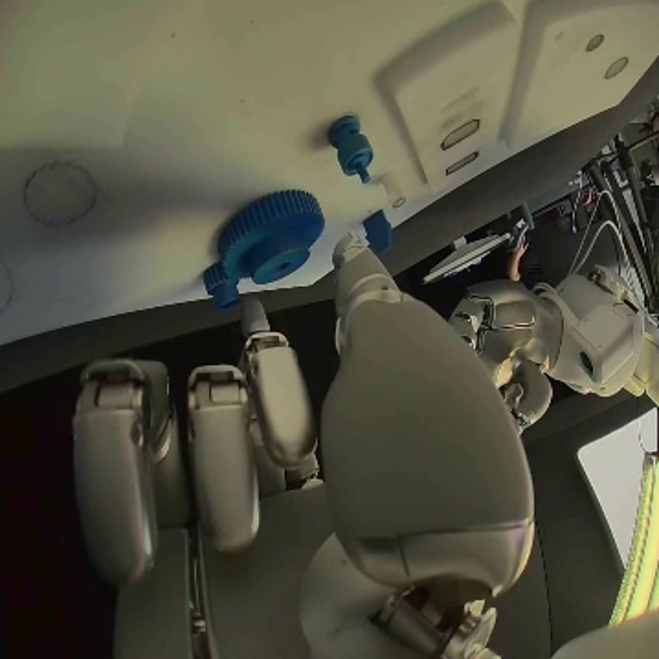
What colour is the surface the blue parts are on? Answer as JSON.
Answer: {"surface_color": "white"}
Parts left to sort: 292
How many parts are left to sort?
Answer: There are 292 parts left to sort.
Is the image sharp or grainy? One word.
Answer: Grainy
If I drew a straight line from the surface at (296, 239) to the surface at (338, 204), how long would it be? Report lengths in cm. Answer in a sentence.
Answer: As the crow flies, the surface at (296, 239) to the surface at (338, 204) is 4.2 cm.
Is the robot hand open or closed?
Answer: Partly open
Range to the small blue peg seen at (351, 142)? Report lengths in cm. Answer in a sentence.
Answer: From the look of it, the small blue peg seen at (351, 142) is 8.5 cm from the camera.
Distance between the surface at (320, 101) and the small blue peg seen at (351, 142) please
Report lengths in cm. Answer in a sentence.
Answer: The 3D distance between the surface at (320, 101) and the small blue peg seen at (351, 142) comes to 1.8 cm.
